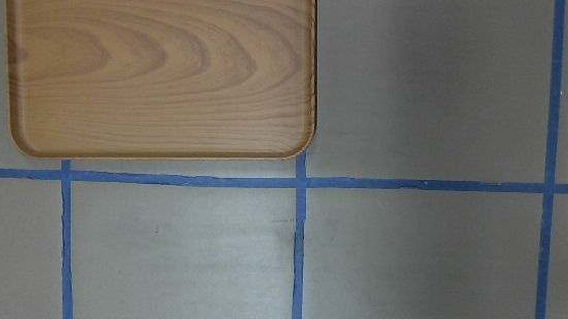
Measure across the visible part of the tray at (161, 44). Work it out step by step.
True size ≈ 30.9 cm
Opposite edges: (7, 43), (313, 43)
Size in the image = 313 − 7 = 306 px
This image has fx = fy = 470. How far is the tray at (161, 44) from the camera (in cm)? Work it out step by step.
Depth = focal length × true size ÷ size in the image = 470 × 30.9 ÷ 306 = 47.5 cm
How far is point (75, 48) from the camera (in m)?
0.477
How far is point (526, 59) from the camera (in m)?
0.455
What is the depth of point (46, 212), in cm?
49.4
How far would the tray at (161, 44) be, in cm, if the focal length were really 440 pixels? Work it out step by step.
Depth = focal length × true size ÷ size in the image = 440 × 30.9 ÷ 306 = 44.4 cm
